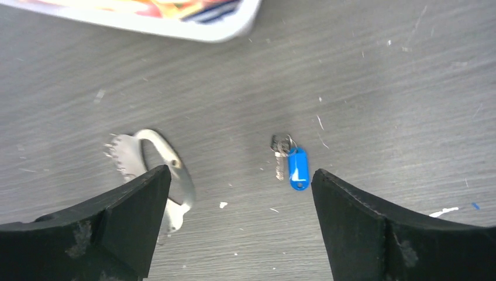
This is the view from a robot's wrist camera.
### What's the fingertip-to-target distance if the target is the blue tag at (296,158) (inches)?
5.7

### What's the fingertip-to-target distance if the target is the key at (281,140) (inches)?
5.9

